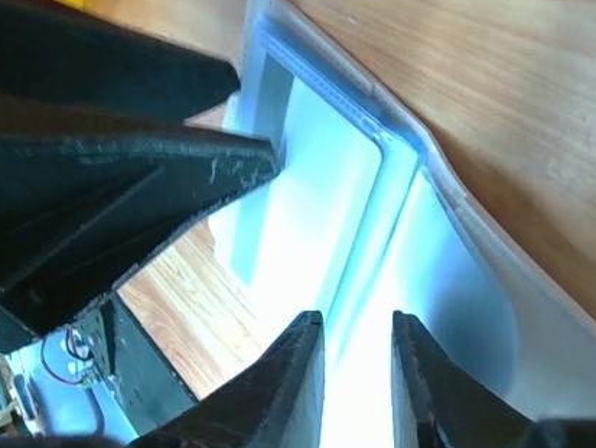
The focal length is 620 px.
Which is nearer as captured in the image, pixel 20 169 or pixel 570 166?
pixel 570 166

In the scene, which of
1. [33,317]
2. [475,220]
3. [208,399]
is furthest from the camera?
[33,317]

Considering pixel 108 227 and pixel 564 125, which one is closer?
pixel 564 125

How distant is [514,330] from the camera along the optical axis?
5.45 inches

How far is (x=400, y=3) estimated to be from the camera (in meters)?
0.146

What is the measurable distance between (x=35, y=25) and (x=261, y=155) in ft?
0.219

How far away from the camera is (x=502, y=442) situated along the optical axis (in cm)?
7.0

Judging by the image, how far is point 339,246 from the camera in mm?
183

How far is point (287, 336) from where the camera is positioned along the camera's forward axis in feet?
0.406

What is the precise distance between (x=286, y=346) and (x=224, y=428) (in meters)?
0.040

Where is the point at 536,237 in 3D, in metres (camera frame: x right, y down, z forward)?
(0.053, 0.003, 0.132)

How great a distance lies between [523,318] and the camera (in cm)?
13.7

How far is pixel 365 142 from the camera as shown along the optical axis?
0.162 metres

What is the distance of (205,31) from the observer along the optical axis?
0.226 metres

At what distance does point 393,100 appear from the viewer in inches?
6.12

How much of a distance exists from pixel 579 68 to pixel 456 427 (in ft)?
0.245

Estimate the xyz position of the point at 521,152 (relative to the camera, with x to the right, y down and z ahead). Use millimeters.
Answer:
(48, -15, 129)

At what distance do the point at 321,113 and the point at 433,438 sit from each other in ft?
0.383

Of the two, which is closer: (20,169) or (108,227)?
(20,169)

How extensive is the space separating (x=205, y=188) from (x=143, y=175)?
0.019 metres

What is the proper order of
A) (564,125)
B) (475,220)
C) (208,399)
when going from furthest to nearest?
(475,220)
(564,125)
(208,399)

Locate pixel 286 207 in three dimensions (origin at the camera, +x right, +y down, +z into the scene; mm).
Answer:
(-3, -5, 200)

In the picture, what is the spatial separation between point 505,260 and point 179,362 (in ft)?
0.858
